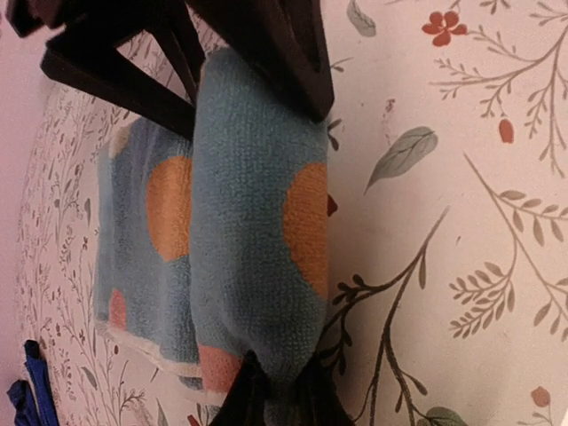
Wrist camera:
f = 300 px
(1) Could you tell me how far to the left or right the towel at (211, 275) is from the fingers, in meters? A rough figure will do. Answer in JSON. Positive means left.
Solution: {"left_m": 0.02}
